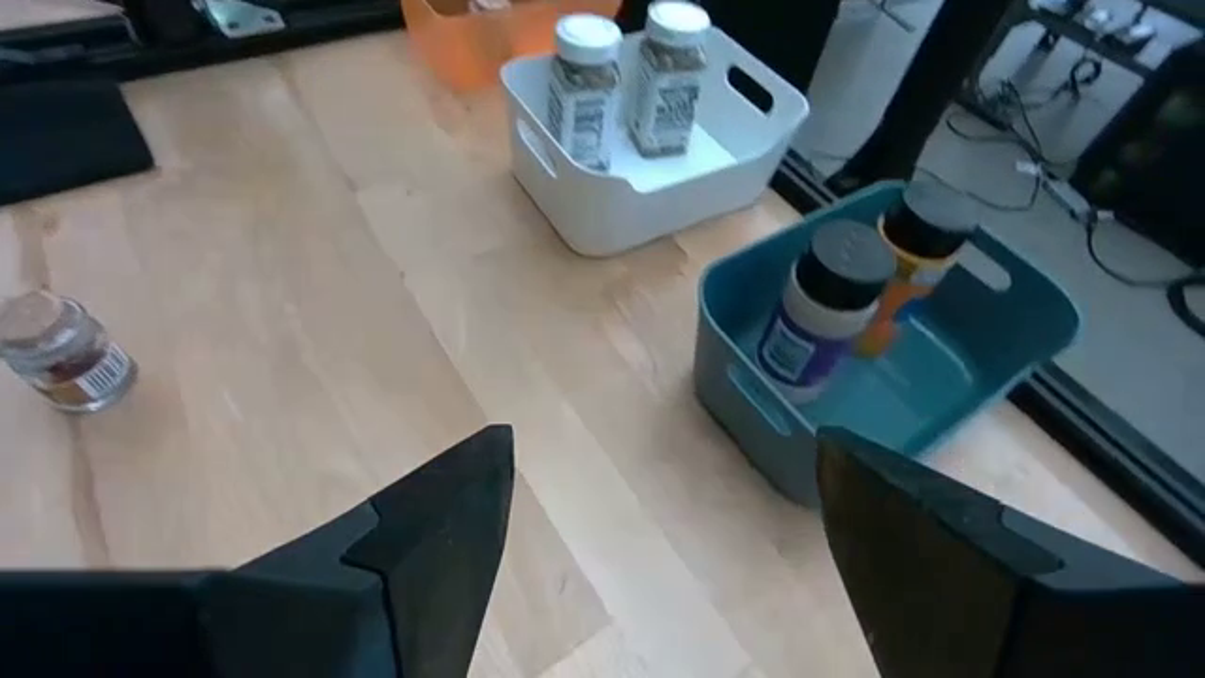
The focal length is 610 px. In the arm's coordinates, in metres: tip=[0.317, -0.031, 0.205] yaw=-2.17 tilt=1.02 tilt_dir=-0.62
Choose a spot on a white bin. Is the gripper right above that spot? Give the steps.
White bin: pixel (612, 209)
Going straight down, the gripper lands at: (613, 668)
Offset right in the image ≈ -0.001 m
Offset up in the image ≈ 0.257 m
Image right, in the arm's axes = (cos(yaw), sin(yaw)) = (cos(-2.17), sin(-2.17)) = (-0.564, -0.826)
Image up, in the arm's axes = (-sin(yaw), cos(yaw)) = (0.826, -0.564)
Move = offset right * image right + offset up * image up = -0.001 * (-0.564, -0.826) + 0.257 * (0.826, -0.564) = (0.213, -0.144) m
Target = tip + move = (0.317, -0.031) + (0.213, -0.144) = (0.530, -0.175) m
Distance to move = sqrt(0.213^2 + (-0.144)^2) = 0.257 m
Lined up (within 0.02 m)? 0.257 >= 0.02, so no
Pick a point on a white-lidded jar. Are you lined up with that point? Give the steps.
White-lidded jar: pixel (584, 91)
Going straight down, the gripper lands at: (613, 668)
Offset right in the image ≈ -0.022 m
Offset up in the image ≈ 0.345 m
Image right, in the arm's axes = (cos(yaw), sin(yaw)) = (cos(-2.17), sin(-2.17)) = (-0.564, -0.826)
Image up, in the arm's axes = (-sin(yaw), cos(yaw)) = (0.826, -0.564)
Move = offset right * image right + offset up * image up = -0.022 * (-0.564, -0.826) + 0.345 * (0.826, -0.564) = (0.297, -0.176) m
Target = tip + move = (0.317, -0.031) + (0.297, -0.176) = (0.614, -0.207) m
Distance to move = sqrt(0.297^2 + (-0.176)^2) = 0.345 m
Lined up (within 0.02 m)? 0.345 >= 0.02, so no
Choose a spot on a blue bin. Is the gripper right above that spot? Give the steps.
Blue bin: pixel (985, 330)
Going straight down, the gripper lands at: (613, 668)
Offset right in the image ≈ 0.241 m
Offset up in the image ≈ 0.194 m
Image right, in the arm's axes = (cos(yaw), sin(yaw)) = (cos(-2.17), sin(-2.17)) = (-0.564, -0.826)
Image up, in the arm's axes = (-sin(yaw), cos(yaw)) = (0.826, -0.564)
Move = offset right * image right + offset up * image up = 0.241 * (-0.564, -0.826) + 0.194 * (0.826, -0.564) = (0.024, -0.308) m
Target = tip + move = (0.317, -0.031) + (0.024, -0.308) = (0.341, -0.339) m
Distance to move = sqrt(0.024^2 + (-0.308)^2) = 0.309 m
Lined up (within 0.02 m)? 0.309 >= 0.02, so no
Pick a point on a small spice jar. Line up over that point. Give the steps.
Small spice jar: pixel (61, 355)
Going straight down, the gripper lands at: (613, 668)
Offset right in the image ≈ -0.270 m
Offset up in the image ≈ 0.121 m
Image right, in the arm's axes = (cos(yaw), sin(yaw)) = (cos(-2.17), sin(-2.17)) = (-0.564, -0.826)
Image up, in the arm's axes = (-sin(yaw), cos(yaw)) = (0.826, -0.564)
Move = offset right * image right + offset up * image up = -0.270 * (-0.564, -0.826) + 0.121 * (0.826, -0.564) = (0.252, 0.155) m
Target = tip + move = (0.317, -0.031) + (0.252, 0.155) = (0.569, 0.124) m
Distance to move = sqrt(0.252^2 + 0.155^2) = 0.296 m
Already lined up (within 0.02 m)? 0.296 >= 0.02, so no
